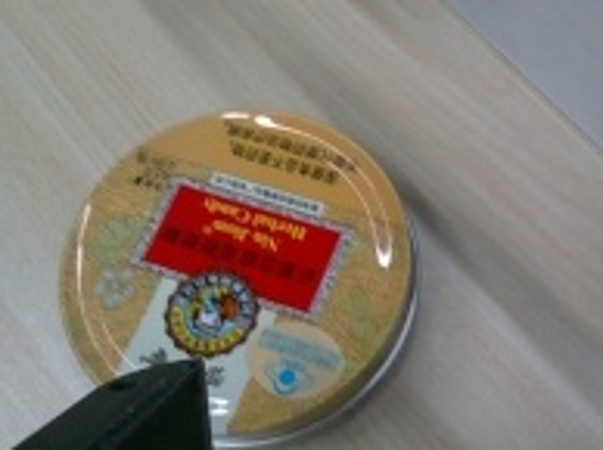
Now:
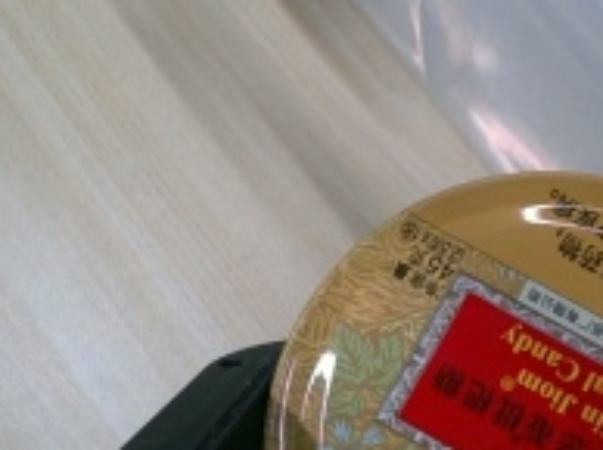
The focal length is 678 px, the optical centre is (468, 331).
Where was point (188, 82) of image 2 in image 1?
[181, 23]
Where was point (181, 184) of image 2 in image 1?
hidden
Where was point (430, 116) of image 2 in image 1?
[464, 40]
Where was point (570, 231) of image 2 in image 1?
moved
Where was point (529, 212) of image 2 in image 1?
moved
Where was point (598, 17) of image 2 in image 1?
out of view
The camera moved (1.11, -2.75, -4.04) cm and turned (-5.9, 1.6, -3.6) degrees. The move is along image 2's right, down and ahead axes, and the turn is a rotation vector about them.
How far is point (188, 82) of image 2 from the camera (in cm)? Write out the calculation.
In image 1: (181, 23)
Lens distortion: small
Corrected for the turn = (181, 23) rotated by (5.9, -1.6, 3.6) degrees = (165, -90)
Disparity in y = -90 − 82 = -172 px
Pixels from centre = -90 − 331 = -421 px
Depth = (focal length × move down − pixels from centre × move ahead) / disparity = (678 × (-2.75) − (-421) × (-4.04)) / (-172) = (-1864.5 − 1700.84) / (-172) = -3565.34 / (-172) = 20.7 cm
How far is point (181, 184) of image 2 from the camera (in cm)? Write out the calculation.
In image 1: hidden, so can't triangulate
Estimated depth ≈ 20.1 cm
